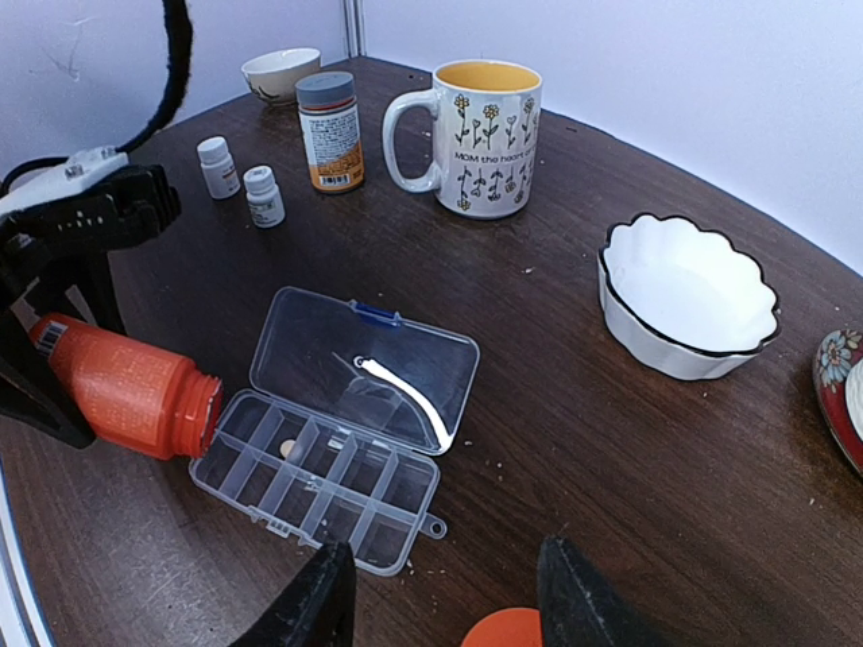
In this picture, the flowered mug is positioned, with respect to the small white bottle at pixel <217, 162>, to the right.
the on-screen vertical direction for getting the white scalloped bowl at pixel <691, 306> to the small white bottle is up
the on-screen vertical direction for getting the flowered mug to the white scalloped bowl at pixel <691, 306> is down
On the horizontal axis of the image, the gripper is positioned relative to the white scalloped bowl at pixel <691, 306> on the left.
